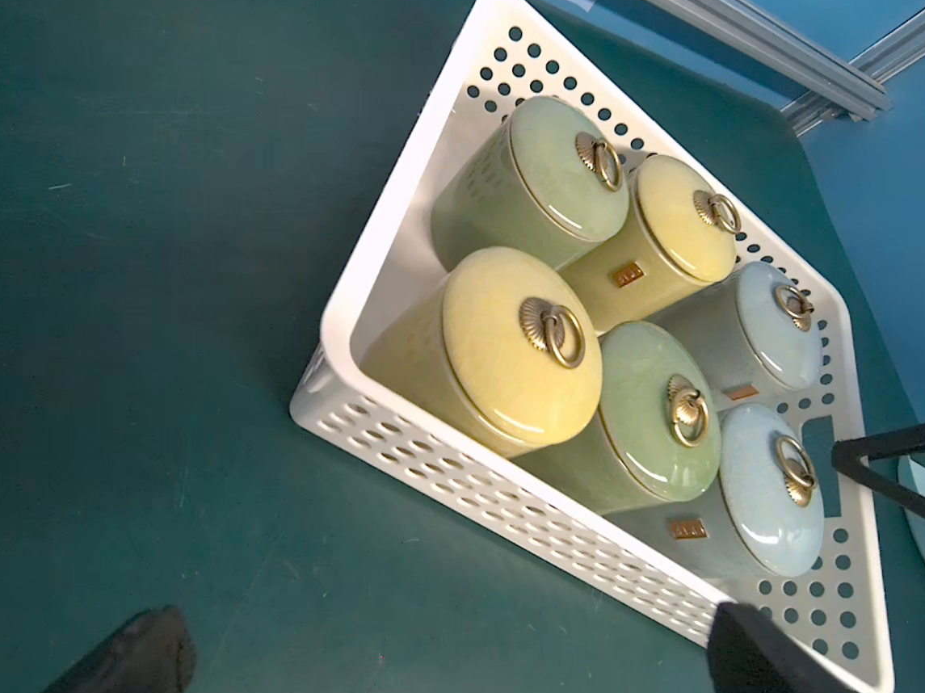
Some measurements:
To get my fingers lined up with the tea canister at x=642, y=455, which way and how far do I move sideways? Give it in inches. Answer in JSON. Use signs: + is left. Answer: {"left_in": -3.2}
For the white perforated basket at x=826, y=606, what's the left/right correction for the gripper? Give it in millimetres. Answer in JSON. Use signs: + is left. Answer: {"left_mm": -206}
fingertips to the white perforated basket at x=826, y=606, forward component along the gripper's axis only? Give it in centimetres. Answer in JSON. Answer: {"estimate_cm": 13.5}
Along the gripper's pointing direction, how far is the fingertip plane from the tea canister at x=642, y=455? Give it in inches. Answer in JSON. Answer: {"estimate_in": 4.6}
